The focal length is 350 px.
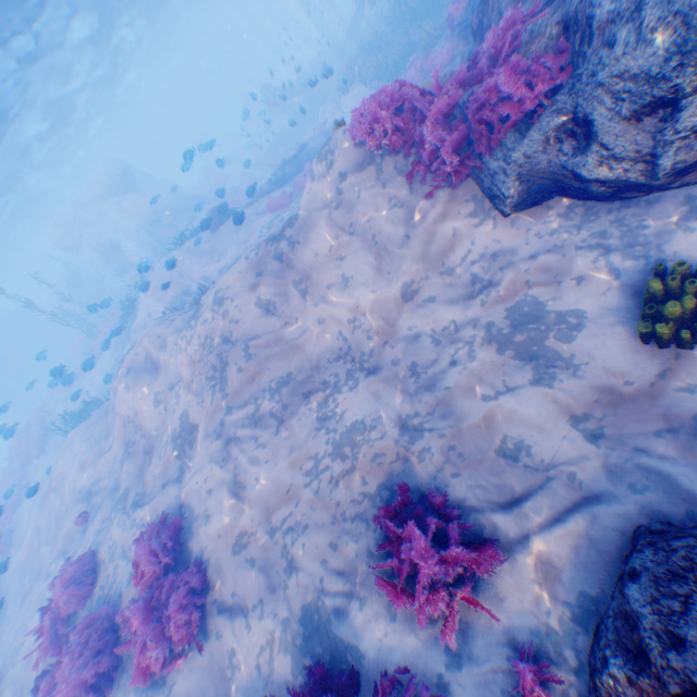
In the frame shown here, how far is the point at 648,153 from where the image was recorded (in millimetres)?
4098

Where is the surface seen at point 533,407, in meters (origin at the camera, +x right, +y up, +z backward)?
(2.45, -0.79, -4.62)

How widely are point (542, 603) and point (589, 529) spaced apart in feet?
2.96

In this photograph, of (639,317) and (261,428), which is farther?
(261,428)

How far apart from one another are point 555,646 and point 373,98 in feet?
27.8

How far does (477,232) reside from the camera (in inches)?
241

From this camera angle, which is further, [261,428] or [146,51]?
[146,51]

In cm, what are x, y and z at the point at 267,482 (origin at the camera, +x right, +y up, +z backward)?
(-143, -237, -615)

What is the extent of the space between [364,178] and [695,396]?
6225 millimetres

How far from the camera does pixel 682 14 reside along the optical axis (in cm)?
351

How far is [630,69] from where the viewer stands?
3904 millimetres

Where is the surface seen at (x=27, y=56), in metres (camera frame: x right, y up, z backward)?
(-16.38, 14.93, -17.80)

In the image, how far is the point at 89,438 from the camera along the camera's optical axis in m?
12.8

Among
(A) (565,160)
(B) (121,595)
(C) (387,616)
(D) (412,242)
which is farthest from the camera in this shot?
(B) (121,595)

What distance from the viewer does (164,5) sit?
31.5 m

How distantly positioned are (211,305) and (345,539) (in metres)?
6.14

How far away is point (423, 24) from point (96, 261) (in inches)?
1162

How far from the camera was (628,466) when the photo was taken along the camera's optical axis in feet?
12.5

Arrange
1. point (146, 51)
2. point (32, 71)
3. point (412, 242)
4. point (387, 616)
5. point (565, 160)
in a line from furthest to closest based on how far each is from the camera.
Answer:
point (146, 51) → point (32, 71) → point (412, 242) → point (565, 160) → point (387, 616)

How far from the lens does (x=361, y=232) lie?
702 cm

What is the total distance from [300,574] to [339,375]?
10.7ft

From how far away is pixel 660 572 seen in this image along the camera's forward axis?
2.86m

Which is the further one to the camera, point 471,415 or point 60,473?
point 60,473
